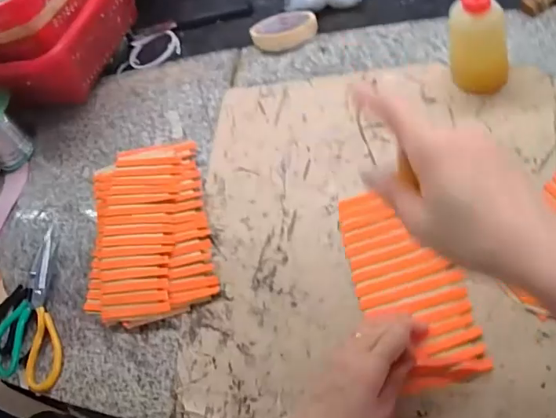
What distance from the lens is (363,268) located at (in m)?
0.445

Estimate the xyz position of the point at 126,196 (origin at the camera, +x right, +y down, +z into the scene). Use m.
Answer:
(-0.177, -0.010, 0.546)

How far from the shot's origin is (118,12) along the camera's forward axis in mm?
720

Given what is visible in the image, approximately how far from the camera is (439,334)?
0.389m

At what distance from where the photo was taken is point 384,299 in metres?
0.428

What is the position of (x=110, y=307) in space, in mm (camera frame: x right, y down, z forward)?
(-184, 112, 504)

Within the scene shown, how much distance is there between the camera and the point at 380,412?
1.130 feet

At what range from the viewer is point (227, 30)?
72.0cm

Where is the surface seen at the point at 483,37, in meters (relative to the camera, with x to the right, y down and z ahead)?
(0.208, -0.170, 0.434)

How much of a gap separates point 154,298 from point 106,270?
0.255ft

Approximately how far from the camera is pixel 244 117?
58.8cm

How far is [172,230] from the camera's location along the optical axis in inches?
20.61

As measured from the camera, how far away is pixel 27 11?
564mm
